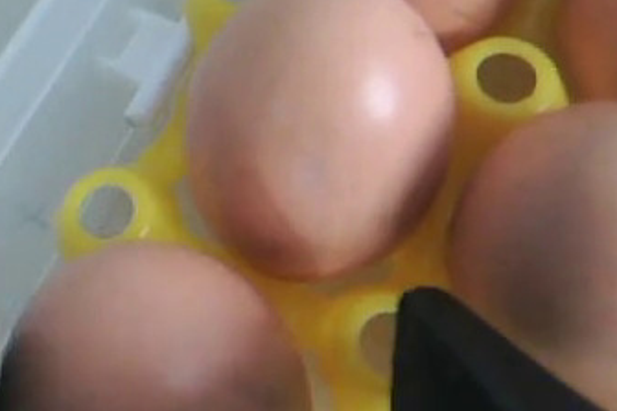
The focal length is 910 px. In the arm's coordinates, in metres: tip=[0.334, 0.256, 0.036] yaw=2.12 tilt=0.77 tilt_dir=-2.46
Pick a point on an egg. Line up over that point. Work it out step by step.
Egg: pixel (155, 402)
Going straight down, the gripper lands at: (191, 365)
Gap right in the picture: about -0.004 m
Gap up in the picture: about -0.006 m
Picture right, in the arm's axes = (cos(yaw), sin(yaw)) = (cos(2.12), sin(2.12)) = (-0.522, 0.853)
Picture up, in the arm's axes = (-sin(yaw), cos(yaw)) = (-0.853, -0.522)
Move = gap right * picture right + gap up * picture up = -0.004 * (-0.522, 0.853) + (-0.006) * (-0.853, -0.522) = (0.007, 0.000) m
Target = tip + move = (0.334, 0.256) + (0.007, 0.000) = (0.341, 0.256) m
Distance to move = sqrt(0.007^2 + 0.000^2) = 0.007 m
Lined up before the move (within 0.02 m)? 0.007 < 0.02, so yes
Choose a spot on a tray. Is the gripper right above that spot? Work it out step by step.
Tray: pixel (100, 211)
Going straight down, the gripper lands at: (191, 365)
Gap right in the picture: about -0.019 m
Gap up in the picture: about 0.029 m
Picture right, in the arm's axes = (cos(yaw), sin(yaw)) = (cos(2.12), sin(2.12)) = (-0.522, 0.853)
Picture up, in the arm's axes = (-sin(yaw), cos(yaw)) = (-0.853, -0.522)
Move = gap right * picture right + gap up * picture up = -0.019 * (-0.522, 0.853) + 0.029 * (-0.853, -0.522) = (-0.015, -0.031) m
Target = tip + move = (0.334, 0.256) + (-0.015, -0.031) = (0.319, 0.225) m
Distance to move = sqrt((-0.015)^2 + (-0.031)^2) = 0.034 m
Lined up (within 0.02 m)? 0.034 >= 0.02, so no
